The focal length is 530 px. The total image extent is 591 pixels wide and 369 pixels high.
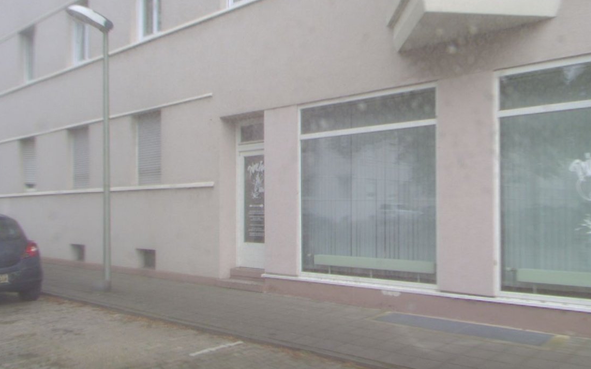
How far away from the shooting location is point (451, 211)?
6.46 metres

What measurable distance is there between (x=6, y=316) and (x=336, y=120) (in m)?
5.48

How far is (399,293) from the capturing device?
275 inches

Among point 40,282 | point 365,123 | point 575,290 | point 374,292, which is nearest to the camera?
point 575,290

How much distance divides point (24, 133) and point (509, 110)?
47.4ft

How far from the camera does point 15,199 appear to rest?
55.1ft

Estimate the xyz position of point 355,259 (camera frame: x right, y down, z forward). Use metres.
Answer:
(0.91, 1.08, 7.79)

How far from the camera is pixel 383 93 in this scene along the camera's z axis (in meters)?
7.28

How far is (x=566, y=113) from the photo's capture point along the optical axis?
225 inches

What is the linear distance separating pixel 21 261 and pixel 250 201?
3801mm

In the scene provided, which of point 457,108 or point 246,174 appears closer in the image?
point 457,108

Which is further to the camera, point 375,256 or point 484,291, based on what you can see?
point 375,256

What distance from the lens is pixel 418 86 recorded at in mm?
6902

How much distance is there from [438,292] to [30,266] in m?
6.56

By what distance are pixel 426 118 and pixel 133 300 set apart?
208 inches

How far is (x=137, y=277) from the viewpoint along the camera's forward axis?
11.3 m

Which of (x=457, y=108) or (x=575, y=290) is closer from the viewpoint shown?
(x=575, y=290)

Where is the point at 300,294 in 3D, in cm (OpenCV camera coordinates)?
(11, 166, 828)

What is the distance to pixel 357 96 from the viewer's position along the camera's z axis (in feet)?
25.2

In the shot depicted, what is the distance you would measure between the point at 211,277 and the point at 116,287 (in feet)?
5.54

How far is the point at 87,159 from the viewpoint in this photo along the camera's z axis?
13.9m

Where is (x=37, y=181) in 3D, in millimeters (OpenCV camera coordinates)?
(-6994, -71, 15647)

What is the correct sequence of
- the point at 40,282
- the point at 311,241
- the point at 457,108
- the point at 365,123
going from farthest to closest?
1. the point at 40,282
2. the point at 311,241
3. the point at 365,123
4. the point at 457,108
